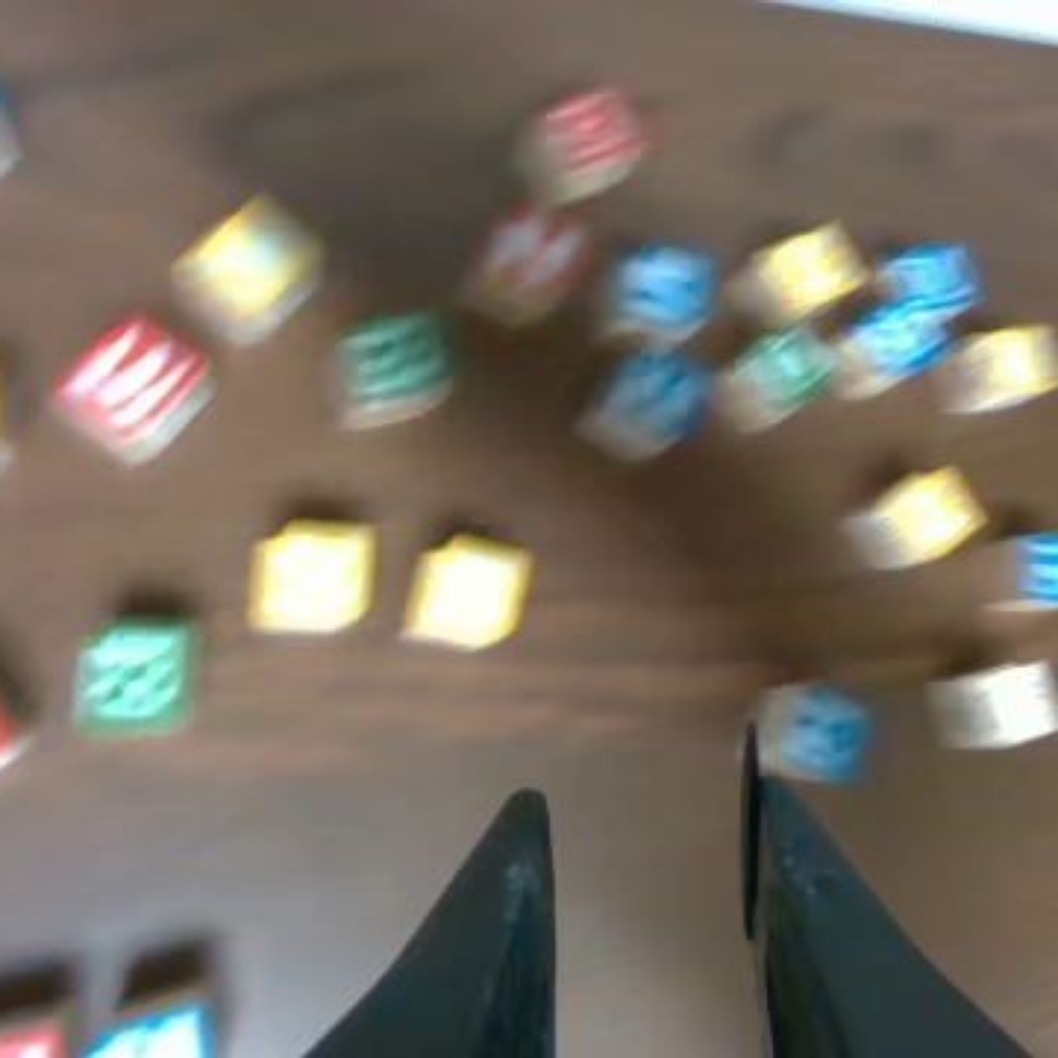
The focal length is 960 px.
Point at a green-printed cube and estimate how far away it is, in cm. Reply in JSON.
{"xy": [133, 689], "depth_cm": 30.0}
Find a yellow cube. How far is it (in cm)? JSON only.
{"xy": [474, 574], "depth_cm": 34.2}
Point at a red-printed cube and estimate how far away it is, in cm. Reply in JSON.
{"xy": [133, 386], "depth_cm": 31.9}
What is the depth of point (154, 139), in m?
0.37
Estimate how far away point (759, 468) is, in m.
0.42
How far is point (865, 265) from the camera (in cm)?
46.8
